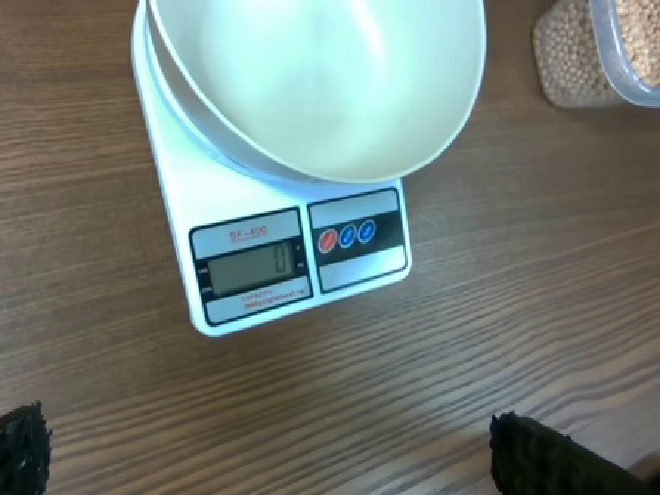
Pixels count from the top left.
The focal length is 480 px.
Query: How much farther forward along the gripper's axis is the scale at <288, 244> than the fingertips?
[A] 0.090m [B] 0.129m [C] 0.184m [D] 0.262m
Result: [C] 0.184m
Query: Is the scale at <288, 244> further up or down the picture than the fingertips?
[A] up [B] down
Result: [A] up
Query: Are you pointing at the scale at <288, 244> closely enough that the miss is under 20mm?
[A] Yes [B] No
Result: [B] No
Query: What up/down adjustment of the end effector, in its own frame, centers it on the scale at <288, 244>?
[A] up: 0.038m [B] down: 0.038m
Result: [B] down: 0.038m
